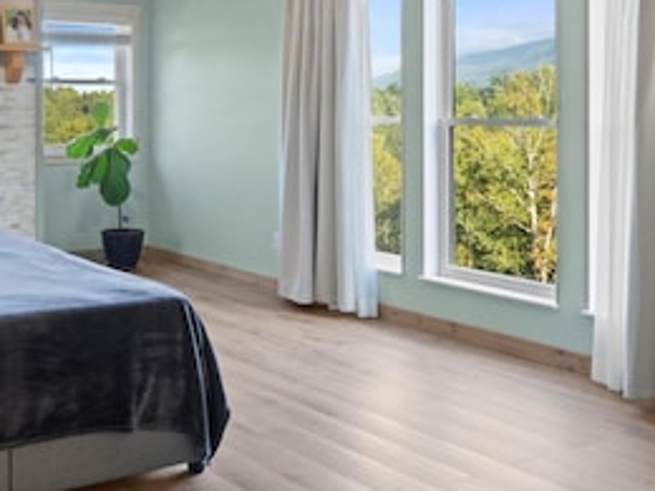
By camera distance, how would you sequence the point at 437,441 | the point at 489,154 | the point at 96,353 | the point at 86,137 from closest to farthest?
1. the point at 96,353
2. the point at 437,441
3. the point at 489,154
4. the point at 86,137

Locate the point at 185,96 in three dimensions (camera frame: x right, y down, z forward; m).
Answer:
(-1.13, -1.18, 7.29)

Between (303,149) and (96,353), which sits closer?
(96,353)

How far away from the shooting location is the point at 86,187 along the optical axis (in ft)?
24.1

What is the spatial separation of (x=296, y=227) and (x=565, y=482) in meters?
2.90

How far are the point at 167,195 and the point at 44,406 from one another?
4875mm

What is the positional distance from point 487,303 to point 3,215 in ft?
10.7

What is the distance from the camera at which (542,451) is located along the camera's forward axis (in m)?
3.64

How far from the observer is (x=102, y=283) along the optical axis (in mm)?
3234

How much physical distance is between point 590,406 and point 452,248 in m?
1.48

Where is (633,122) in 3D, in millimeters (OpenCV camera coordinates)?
(1277, -540, 4257)

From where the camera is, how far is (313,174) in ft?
19.2

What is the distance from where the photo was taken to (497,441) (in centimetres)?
372

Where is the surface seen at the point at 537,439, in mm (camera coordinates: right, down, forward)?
(759, 714, 3774)

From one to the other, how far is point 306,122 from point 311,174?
332 millimetres

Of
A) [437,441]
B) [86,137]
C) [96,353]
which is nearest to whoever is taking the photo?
[96,353]

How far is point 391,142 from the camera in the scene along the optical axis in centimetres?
572

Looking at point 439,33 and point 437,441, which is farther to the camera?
point 439,33

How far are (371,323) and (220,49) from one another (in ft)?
8.16

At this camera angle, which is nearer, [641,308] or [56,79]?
[641,308]

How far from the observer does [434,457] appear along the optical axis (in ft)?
11.6

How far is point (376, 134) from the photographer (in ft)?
19.1

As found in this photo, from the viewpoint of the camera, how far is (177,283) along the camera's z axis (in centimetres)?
663
